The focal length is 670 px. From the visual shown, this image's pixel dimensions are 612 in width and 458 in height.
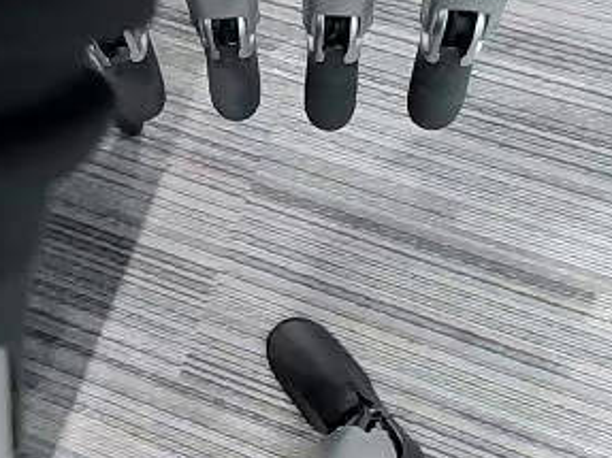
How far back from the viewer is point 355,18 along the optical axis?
17.0 centimetres

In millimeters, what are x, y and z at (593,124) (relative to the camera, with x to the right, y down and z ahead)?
(245, -88, 594)

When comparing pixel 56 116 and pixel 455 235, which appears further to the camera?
pixel 455 235

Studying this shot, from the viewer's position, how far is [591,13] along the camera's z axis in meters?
0.610

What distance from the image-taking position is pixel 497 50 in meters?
0.609

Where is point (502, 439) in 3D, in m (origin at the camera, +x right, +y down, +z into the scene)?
(0.161, 0.175, 0.553)

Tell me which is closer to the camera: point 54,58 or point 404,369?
point 54,58

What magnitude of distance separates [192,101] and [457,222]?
0.861 feet

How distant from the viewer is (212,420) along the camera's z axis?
57.0 centimetres

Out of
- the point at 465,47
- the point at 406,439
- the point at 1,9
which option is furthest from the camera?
the point at 406,439

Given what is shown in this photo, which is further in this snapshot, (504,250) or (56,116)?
(504,250)

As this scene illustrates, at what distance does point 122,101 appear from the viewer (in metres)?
0.160

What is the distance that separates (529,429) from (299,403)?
19.0cm

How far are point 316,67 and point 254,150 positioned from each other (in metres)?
0.426

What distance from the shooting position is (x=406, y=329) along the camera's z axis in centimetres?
57.4

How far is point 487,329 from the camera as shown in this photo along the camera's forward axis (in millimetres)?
569

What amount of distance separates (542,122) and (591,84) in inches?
2.08

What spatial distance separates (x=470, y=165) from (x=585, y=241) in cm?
11.5

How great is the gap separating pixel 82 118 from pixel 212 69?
0.414 ft

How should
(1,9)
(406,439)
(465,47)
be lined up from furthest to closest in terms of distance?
(406,439) > (465,47) > (1,9)

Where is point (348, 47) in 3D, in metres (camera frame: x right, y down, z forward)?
(0.011, -0.048, 0.182)

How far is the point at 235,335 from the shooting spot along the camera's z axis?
582 mm

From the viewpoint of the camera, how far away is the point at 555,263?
57.5cm
